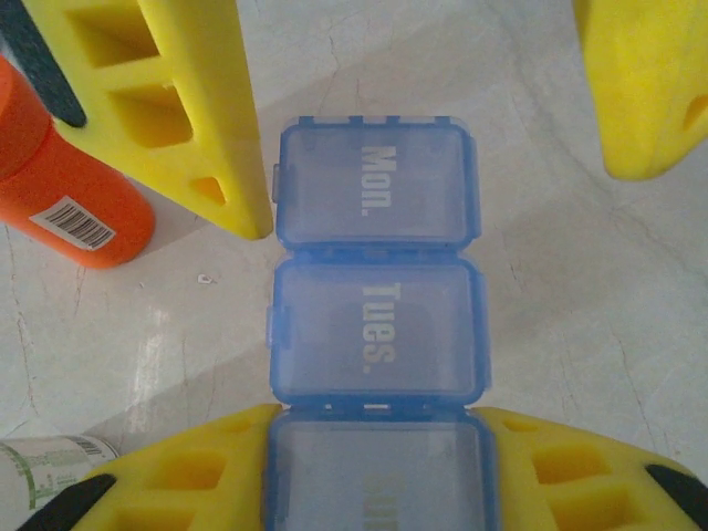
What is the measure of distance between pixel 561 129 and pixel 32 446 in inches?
12.15

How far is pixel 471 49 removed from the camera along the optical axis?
28.7 centimetres

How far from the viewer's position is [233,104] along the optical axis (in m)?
0.07

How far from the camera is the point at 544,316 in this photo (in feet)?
0.74

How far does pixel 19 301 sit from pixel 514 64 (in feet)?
1.08

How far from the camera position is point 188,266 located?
24.1cm

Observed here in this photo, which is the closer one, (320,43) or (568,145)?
(568,145)

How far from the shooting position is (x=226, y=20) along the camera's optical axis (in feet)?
0.23

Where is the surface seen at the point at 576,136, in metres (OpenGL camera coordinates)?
(0.138, 0.079, -0.262)

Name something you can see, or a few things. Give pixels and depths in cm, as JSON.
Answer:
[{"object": "pill box", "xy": [376, 332], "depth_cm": 7.6}]

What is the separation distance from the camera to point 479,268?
23.5 centimetres

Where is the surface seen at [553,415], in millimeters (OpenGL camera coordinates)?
(99, -72, -209)

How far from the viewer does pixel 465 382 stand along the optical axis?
0.246ft

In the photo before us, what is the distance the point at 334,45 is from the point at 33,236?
21.3cm

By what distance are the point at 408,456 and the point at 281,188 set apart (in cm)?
5.3

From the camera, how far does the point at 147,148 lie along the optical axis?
0.233 ft

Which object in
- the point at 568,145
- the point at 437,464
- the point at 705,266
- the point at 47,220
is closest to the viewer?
the point at 437,464

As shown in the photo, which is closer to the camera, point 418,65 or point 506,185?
point 506,185
